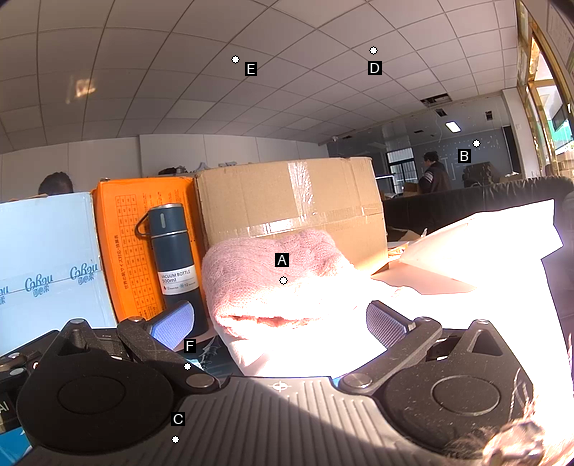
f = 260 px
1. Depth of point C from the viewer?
About 0.04 metres.
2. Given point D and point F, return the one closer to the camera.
Point F.
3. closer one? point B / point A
Point A.
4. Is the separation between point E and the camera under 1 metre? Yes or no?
No.
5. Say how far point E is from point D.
About 1.53 metres.
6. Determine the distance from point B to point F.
About 7.54 metres.
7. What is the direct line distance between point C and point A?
About 0.24 metres.
